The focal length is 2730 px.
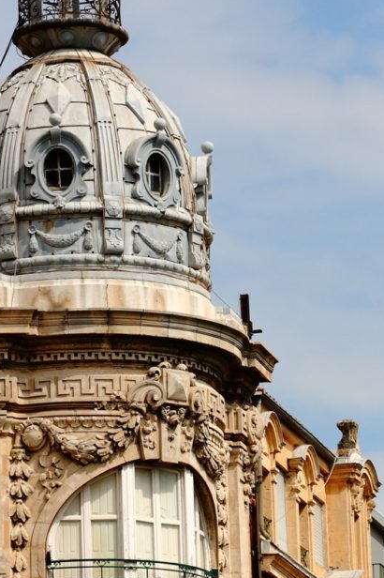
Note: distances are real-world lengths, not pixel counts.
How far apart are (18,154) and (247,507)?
29.0 ft

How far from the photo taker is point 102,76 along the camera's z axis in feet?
189

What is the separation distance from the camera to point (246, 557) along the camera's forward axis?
5690cm

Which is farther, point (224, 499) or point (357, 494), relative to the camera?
point (357, 494)

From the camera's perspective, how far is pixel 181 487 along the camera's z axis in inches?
2154

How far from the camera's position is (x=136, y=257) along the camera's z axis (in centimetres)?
5562

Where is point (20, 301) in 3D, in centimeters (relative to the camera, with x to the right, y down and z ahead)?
(-345, 25, 5472)

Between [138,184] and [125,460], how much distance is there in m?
5.95

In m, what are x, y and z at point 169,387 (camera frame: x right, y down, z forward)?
(-0.46, 1.97, 54.48)

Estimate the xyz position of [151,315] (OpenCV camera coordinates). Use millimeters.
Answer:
(-811, 531, 54328)

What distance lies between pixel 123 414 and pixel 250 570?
5599 millimetres

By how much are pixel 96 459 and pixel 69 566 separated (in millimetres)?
2148

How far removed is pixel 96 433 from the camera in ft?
177

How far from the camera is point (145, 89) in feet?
191

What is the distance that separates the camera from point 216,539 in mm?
55761

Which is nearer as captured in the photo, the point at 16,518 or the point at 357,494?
the point at 16,518

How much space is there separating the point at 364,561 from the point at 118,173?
17.5 metres

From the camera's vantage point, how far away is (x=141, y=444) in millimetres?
53936

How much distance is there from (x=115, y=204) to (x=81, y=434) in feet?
16.2

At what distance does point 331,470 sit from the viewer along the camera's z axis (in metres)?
69.2
